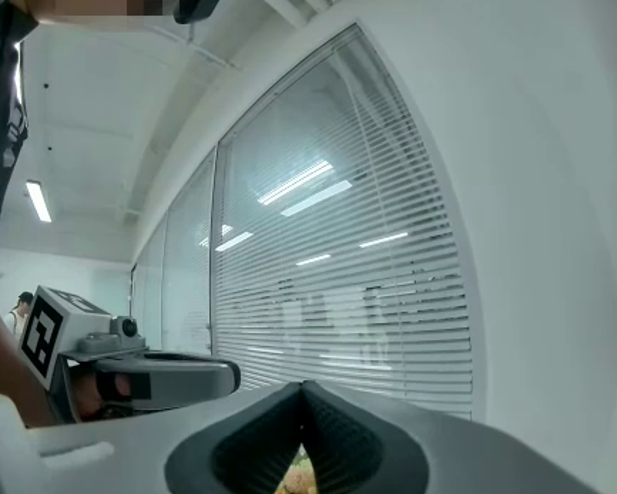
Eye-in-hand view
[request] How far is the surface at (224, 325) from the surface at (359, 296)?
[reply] 736 millimeters
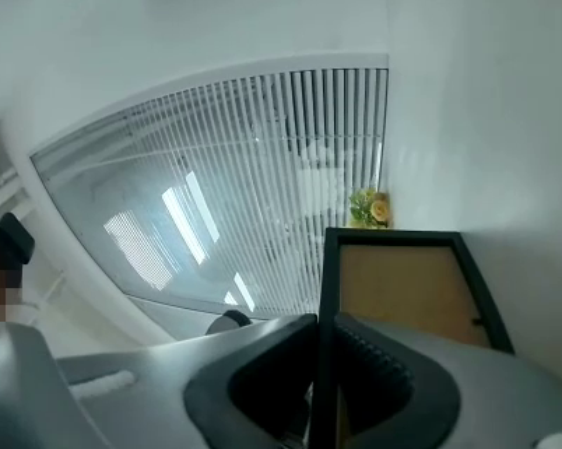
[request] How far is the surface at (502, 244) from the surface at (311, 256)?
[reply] 704 millimeters
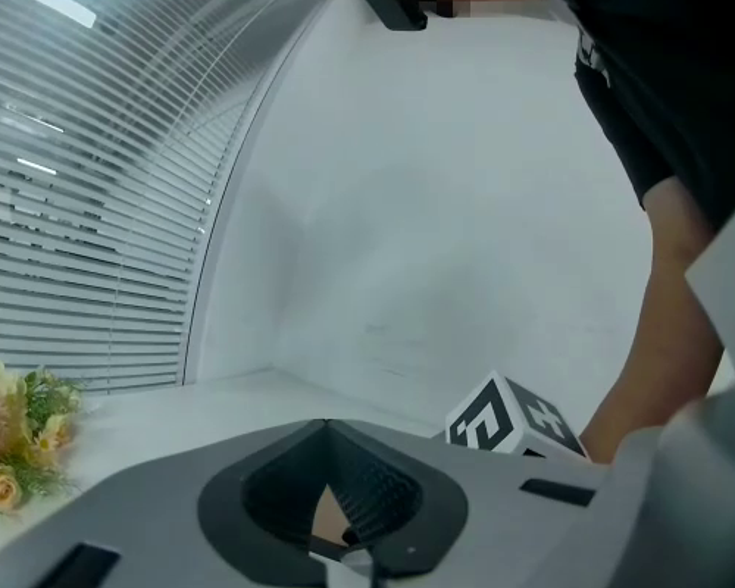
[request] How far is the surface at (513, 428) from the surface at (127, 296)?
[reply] 542 millimeters
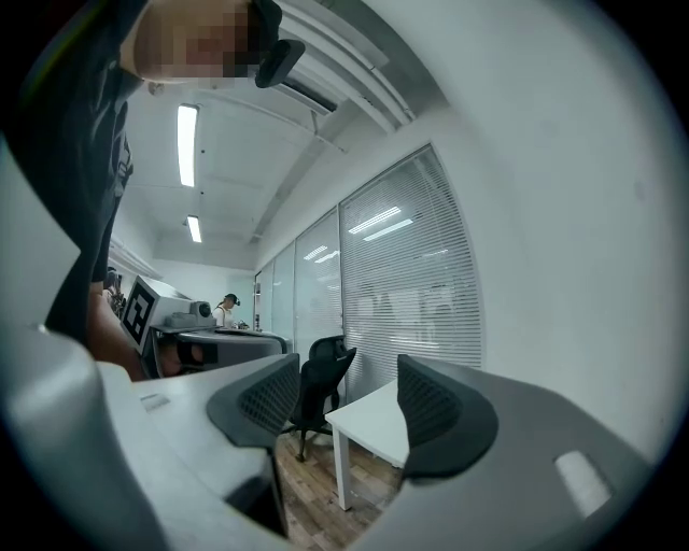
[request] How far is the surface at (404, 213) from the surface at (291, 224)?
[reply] 2288 millimeters
